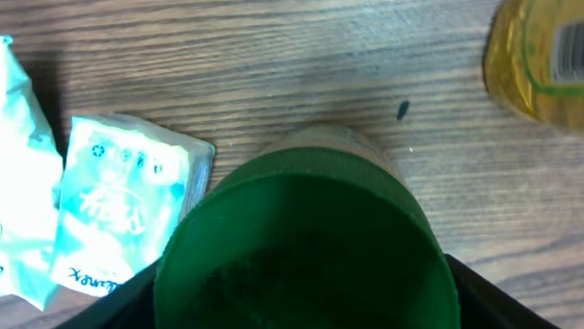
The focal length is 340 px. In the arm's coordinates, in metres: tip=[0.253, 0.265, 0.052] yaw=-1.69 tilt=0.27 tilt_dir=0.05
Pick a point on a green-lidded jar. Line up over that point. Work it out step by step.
Green-lidded jar: pixel (303, 255)
Spot straight below the gripper: (317, 270)
Offset right in the picture ≈ -0.001 m
Offset up in the picture ≈ 0.018 m
Picture right, in the arm's axes = (cos(yaw), sin(yaw)) = (cos(-1.69), sin(-1.69)) = (-0.119, -0.993)
Picture up, in the arm's axes = (-sin(yaw), cos(yaw)) = (0.993, -0.119)
Move = offset right × picture right + offset up × picture up = -0.001 × (-0.119, -0.993) + 0.018 × (0.993, -0.119) = (0.018, -0.001) m
Target = tip + move = (0.253, 0.265) + (0.018, -0.001) = (0.271, 0.264) m
Distance to move = √(0.018² + (-0.001)²) = 0.018 m
Lined up already (within 0.02 m)? 0.018 < 0.02, so yes
